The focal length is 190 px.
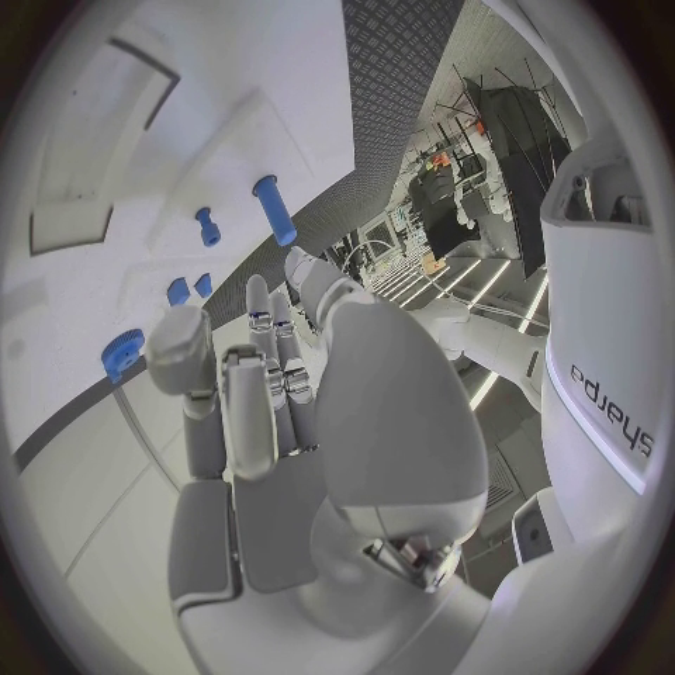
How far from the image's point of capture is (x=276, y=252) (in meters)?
0.33

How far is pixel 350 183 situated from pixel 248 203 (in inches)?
6.73

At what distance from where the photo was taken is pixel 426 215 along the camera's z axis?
86.63 inches

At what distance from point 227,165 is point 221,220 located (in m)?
0.05

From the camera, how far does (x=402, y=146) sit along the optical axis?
0.20m

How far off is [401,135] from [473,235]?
319.9 cm

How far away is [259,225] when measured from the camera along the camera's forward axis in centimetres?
19.0

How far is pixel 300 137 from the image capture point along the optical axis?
10.8 centimetres

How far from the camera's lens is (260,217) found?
174mm

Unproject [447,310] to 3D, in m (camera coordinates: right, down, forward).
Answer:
(0.268, -0.048, 0.384)

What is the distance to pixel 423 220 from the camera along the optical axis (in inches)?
88.96

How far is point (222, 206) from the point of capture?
0.12m

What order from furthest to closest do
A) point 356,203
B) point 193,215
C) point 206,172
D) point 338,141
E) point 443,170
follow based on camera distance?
point 443,170 > point 356,203 > point 338,141 > point 193,215 > point 206,172

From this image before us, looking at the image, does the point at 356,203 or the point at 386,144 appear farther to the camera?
the point at 356,203

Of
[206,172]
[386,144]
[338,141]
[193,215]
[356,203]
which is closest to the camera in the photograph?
[206,172]

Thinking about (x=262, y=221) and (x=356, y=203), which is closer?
(x=262, y=221)

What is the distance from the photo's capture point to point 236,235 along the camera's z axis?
6.83 inches

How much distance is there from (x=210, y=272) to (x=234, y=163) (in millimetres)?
136

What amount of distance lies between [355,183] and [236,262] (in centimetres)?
19.7

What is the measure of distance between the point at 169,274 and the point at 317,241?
0.35 meters

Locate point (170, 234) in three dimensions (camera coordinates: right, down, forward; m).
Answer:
(-0.112, -0.058, 0.098)

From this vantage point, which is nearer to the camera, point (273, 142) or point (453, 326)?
point (273, 142)

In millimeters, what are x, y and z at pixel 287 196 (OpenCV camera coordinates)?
(-44, -115, 171)
